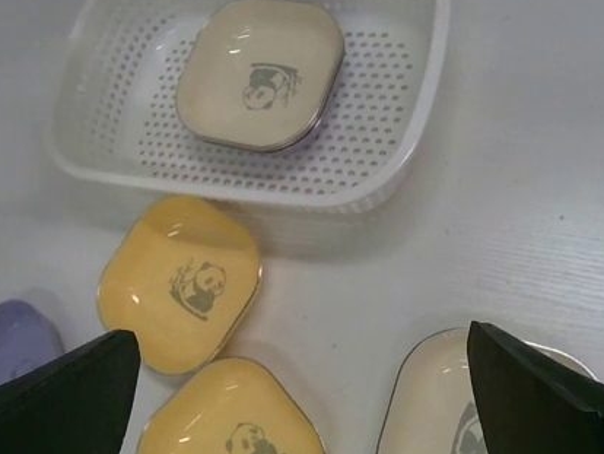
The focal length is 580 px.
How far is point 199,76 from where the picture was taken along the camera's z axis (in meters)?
0.542

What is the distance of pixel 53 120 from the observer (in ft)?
1.764

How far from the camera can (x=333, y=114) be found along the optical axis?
530mm

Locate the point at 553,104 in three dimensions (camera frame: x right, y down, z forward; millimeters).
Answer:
(204, -99, 464)

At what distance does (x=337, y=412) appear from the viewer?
445 mm

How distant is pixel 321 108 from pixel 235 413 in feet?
0.862

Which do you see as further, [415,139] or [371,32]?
[371,32]

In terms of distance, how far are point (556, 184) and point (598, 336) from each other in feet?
0.395

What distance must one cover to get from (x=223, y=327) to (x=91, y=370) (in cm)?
38.2

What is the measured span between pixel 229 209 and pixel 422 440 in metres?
0.254

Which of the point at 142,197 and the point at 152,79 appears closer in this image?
the point at 142,197

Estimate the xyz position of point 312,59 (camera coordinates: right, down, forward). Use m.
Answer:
(0.010, -0.152, 0.533)

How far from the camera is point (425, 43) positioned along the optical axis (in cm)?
51.3

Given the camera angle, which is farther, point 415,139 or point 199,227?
point 199,227

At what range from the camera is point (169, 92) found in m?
0.608

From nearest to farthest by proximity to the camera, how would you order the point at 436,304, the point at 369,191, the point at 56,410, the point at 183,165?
the point at 56,410 < the point at 369,191 < the point at 436,304 < the point at 183,165

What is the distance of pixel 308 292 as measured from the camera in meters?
0.487

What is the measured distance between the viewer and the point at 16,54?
72.0 cm

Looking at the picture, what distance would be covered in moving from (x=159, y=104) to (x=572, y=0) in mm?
399

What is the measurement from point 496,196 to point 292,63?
226mm

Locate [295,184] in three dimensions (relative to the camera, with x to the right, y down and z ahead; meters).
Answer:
(-0.006, -0.037, 0.520)

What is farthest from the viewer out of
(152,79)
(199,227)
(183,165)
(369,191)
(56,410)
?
(152,79)

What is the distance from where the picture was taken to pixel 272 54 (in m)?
0.551
